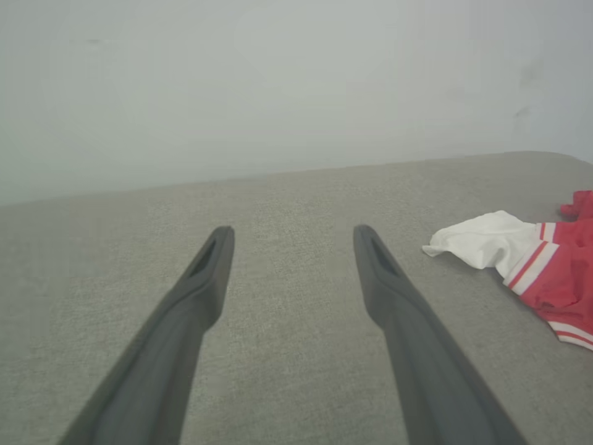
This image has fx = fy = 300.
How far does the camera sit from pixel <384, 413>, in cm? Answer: About 19.0 centimeters
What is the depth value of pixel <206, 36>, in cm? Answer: About 44.0 centimeters
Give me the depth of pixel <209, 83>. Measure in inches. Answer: About 18.9 inches
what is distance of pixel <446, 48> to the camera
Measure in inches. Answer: About 21.3 inches
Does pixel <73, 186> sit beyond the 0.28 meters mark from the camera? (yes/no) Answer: Yes
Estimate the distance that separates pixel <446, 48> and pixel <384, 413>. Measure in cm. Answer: About 60.8 centimeters
